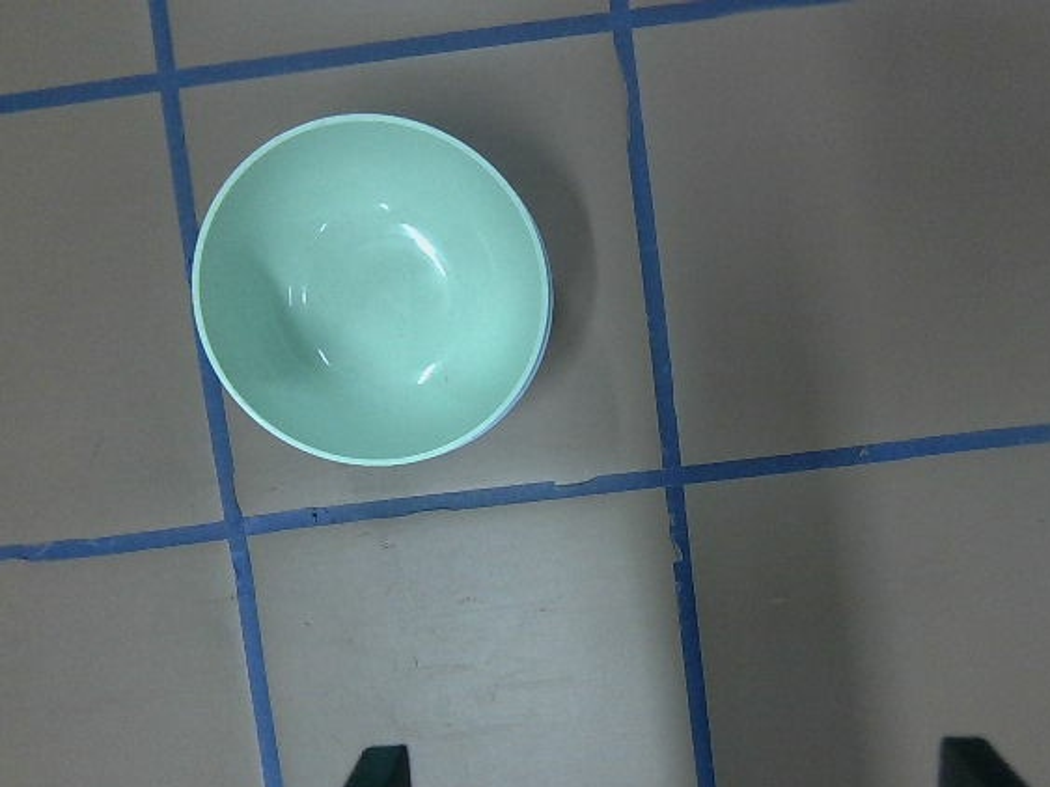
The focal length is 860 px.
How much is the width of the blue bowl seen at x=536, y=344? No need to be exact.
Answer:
0.16 m
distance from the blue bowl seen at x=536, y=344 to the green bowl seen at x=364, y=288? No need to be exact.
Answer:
0.11 m
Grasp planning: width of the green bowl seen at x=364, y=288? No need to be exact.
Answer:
0.16 m
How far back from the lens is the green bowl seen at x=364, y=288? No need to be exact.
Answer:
0.44 m
